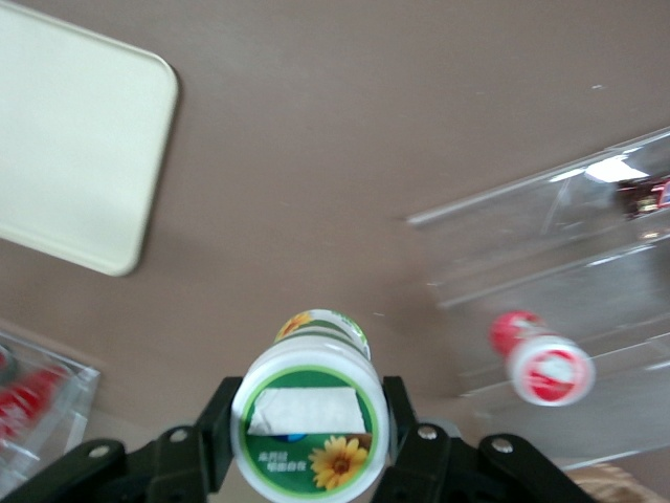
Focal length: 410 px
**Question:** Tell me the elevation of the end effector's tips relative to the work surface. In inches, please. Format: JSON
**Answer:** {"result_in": 13.0}

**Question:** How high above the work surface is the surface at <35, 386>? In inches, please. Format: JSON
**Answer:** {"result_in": 2.4}

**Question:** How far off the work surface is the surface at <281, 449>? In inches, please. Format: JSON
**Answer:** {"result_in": 14.0}

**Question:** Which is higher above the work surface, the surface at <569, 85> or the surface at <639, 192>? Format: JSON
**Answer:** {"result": "surface at <639, 192>"}

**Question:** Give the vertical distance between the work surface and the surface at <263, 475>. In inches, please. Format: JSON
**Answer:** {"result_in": 14.1}

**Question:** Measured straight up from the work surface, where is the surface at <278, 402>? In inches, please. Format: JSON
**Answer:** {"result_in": 13.9}

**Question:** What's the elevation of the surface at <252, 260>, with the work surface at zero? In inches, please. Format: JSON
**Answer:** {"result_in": 0.0}

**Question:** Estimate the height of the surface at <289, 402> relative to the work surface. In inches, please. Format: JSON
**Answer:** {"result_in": 13.9}

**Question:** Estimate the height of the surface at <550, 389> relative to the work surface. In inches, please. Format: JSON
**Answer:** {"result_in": 6.7}

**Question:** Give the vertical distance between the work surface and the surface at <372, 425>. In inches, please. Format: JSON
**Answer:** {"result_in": 13.9}

